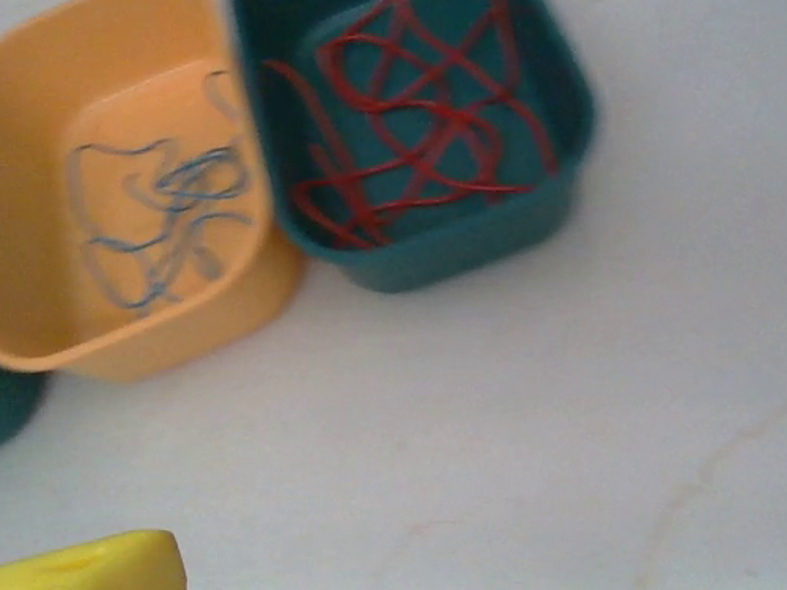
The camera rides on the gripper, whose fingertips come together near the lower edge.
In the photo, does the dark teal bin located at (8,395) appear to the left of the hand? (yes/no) Yes
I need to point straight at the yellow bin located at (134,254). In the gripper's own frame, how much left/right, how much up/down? Shift 21.7 cm to the left and 4.8 cm down.
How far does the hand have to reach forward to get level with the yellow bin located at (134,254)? Roughly 29.2 cm ahead of the tips.
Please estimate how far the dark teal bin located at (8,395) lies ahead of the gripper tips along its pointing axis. Approximately 21.2 cm.
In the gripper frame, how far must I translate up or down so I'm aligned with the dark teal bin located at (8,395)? The gripper should go 10.1 cm down.
